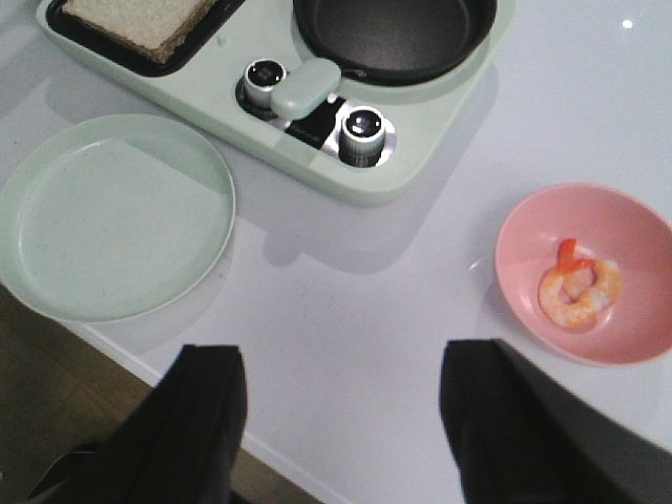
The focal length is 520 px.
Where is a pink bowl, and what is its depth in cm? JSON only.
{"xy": [612, 226], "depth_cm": 38.7}
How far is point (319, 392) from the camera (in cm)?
37.2
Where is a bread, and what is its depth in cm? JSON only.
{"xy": [150, 26], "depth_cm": 41.4}
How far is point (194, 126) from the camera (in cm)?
45.4
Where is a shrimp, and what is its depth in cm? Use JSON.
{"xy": [578, 309], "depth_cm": 38.0}
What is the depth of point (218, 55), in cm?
42.0
